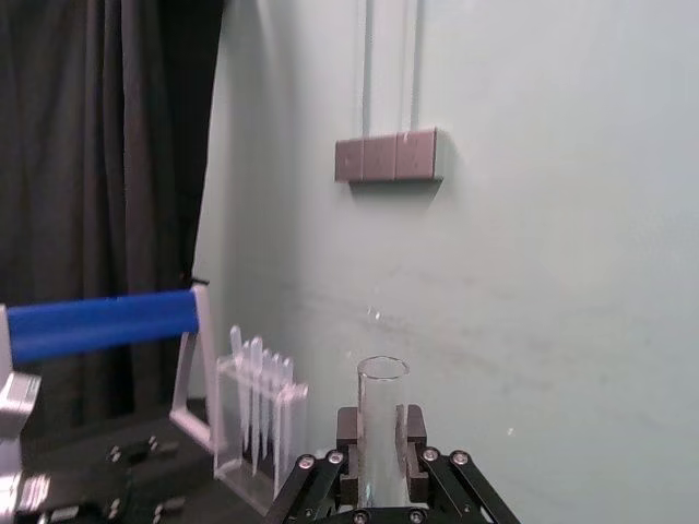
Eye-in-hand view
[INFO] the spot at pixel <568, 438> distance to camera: 0.603 m
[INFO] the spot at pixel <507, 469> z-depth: 0.676 m
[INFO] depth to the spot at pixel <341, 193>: 0.916 m
